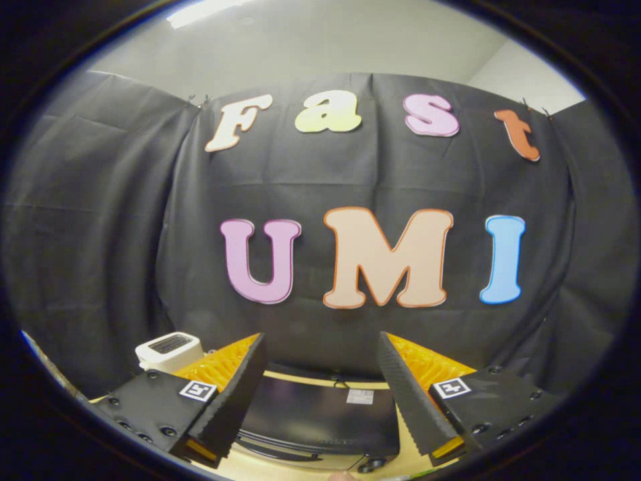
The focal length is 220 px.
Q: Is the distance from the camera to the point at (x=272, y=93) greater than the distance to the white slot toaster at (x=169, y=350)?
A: yes
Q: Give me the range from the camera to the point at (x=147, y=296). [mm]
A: 665
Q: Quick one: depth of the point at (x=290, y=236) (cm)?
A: 63.7
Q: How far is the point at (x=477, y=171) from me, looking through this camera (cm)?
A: 52.4
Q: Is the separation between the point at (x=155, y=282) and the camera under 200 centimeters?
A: yes
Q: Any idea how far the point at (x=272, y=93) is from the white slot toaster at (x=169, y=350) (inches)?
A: 45.9
